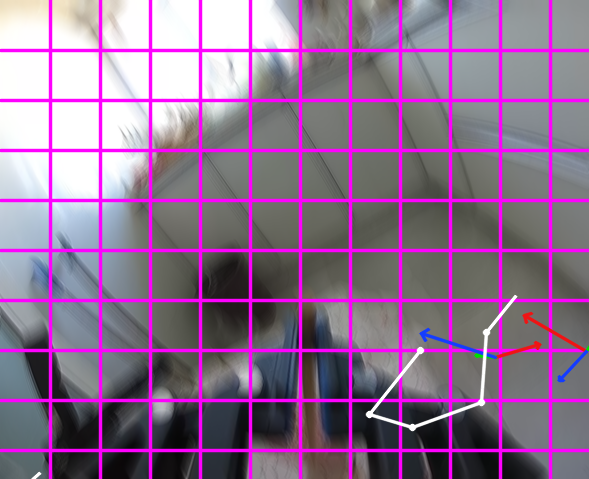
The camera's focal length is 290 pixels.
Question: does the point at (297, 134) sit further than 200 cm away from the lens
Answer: no

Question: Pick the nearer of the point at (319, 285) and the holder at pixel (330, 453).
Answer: the holder at pixel (330, 453)

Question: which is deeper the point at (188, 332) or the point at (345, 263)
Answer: the point at (345, 263)

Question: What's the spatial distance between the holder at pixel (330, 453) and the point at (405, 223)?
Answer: 106.9 cm

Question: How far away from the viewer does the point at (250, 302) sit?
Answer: 112.7 cm

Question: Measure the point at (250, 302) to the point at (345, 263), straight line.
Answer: 43.8 cm

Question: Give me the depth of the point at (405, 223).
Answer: 120.2 cm

